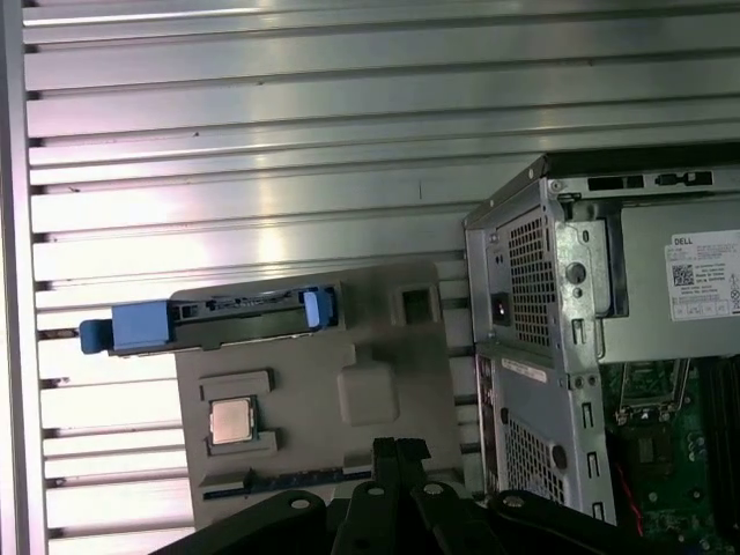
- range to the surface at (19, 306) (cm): 37.3
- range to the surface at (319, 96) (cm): 38.7
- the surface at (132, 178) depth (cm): 38.1
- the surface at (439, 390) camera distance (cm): 37.3
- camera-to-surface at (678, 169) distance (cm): 21.6
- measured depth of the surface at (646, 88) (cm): 39.5
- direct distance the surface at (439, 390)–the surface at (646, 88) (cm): 31.7
